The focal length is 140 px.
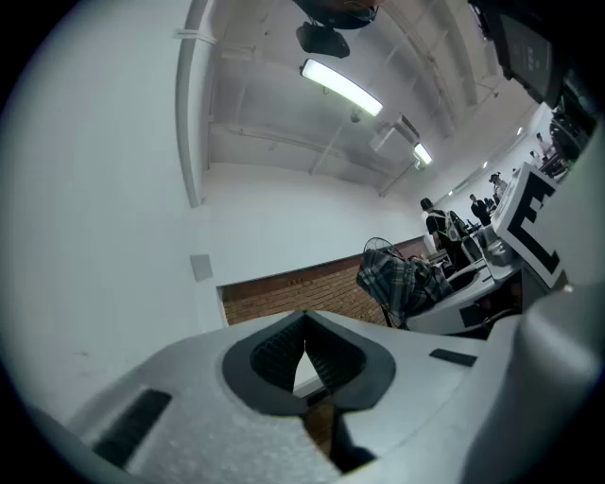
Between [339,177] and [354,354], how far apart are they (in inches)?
134.49

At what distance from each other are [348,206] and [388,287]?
2659 mm

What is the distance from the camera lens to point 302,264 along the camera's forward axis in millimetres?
1572

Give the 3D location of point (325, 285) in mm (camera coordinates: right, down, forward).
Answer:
(279, 553, 1738)

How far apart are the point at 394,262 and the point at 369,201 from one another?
3435 mm

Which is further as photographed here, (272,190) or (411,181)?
(411,181)

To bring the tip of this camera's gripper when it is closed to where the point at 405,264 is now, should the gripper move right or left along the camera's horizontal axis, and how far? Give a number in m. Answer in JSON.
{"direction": "right", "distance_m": 0.106}

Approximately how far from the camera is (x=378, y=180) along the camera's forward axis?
3578 millimetres

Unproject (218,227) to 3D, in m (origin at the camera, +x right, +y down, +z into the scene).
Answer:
(-0.874, -0.154, 1.342)

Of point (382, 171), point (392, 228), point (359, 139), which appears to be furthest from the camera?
point (382, 171)

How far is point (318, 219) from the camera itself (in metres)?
2.029

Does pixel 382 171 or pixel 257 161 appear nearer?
pixel 257 161

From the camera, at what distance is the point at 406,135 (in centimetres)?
192.6

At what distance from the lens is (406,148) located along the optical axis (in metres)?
2.175

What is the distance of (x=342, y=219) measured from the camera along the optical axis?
2.295m

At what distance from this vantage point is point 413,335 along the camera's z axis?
60 millimetres

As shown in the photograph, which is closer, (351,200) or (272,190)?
(272,190)

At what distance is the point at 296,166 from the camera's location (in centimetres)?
238.5

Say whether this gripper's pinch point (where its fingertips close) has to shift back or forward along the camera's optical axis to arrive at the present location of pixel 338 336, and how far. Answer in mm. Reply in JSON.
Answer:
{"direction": "back", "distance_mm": 41}

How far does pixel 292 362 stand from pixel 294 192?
86.50 inches

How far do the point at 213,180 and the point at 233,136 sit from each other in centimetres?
65.1

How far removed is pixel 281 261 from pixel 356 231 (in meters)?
1.469

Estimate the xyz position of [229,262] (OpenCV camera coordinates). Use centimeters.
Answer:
(-69.6, 18.9, 124.1)

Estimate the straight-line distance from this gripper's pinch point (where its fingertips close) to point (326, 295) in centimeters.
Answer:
170.4

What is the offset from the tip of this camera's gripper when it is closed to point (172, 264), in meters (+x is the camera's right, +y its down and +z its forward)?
(-0.703, 0.064, 0.485)

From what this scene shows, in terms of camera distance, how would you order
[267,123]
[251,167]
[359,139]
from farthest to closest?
1. [359,139]
2. [251,167]
3. [267,123]

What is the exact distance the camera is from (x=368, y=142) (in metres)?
2.370
